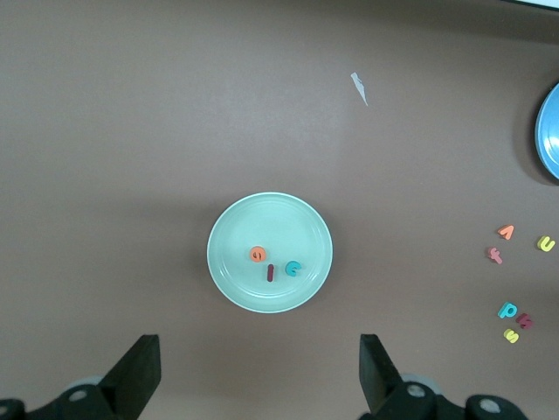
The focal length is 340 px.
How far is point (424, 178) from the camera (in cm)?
56.2
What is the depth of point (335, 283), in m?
0.579
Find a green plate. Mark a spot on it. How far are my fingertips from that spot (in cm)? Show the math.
Where the fingertips would meet: pixel (260, 342), depth ≈ 16.4 cm
Green plate: pixel (272, 219), depth ≈ 54.6 cm
Forward = object depth − fingertip depth = 54.6 − 16.4 = 38.2 cm
Right of the fingertips ≈ -0.6 cm
Down from the fingertips ≈ -5.4 cm
Straight-line distance = √(forward² + right² + down²) = √(38.2² + (-0.6)² + (-5.4)²) = 38.6 cm
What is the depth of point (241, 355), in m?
0.585
